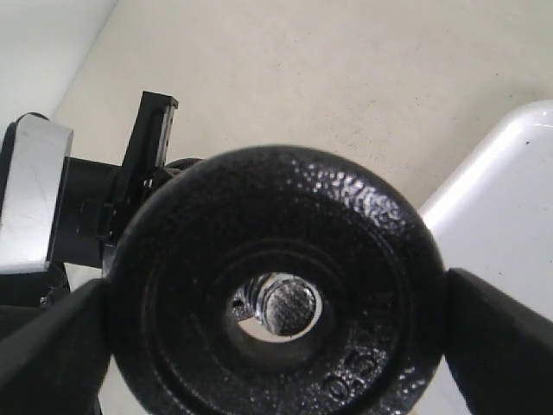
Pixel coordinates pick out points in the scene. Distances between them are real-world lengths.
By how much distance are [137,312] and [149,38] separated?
0.656 metres

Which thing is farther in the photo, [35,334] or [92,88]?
[92,88]

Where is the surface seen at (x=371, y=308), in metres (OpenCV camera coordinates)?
(0.025, 0.031, 0.110)

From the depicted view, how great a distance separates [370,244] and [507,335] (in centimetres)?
3.5

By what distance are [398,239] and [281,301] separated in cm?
3.3

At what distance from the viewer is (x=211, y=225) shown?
106 mm

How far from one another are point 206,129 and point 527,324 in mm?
455

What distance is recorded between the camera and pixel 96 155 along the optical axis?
2.247 ft

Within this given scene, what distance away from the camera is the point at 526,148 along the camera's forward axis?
10.63 inches

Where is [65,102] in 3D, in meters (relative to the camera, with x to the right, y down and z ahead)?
(-0.416, -0.173, 0.851)

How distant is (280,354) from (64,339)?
4.7 centimetres

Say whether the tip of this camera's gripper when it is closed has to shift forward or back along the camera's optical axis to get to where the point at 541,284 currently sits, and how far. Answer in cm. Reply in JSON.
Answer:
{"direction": "forward", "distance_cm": 12.4}

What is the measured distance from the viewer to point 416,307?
0.359 feet

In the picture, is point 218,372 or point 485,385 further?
point 485,385

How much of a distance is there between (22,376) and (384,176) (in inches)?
11.54

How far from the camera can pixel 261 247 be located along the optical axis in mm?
108

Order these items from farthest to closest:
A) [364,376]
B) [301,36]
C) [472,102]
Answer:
[301,36] → [472,102] → [364,376]

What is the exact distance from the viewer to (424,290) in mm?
109

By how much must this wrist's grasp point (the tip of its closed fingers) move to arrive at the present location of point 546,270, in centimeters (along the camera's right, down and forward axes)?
(15.3, 1.2, 12.4)

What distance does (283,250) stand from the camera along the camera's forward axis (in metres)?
0.108

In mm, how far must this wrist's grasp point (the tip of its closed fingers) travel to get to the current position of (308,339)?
39

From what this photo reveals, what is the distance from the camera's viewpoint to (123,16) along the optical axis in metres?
0.777

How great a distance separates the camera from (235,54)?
20.16 inches

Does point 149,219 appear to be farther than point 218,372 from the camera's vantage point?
Yes

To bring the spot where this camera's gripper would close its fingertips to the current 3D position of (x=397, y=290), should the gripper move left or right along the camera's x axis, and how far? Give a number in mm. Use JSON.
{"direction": "right", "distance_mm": 30}

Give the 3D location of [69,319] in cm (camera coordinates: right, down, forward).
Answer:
(-4.3, 2.7, 8.9)

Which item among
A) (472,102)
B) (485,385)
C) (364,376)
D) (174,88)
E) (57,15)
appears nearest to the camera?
(364,376)
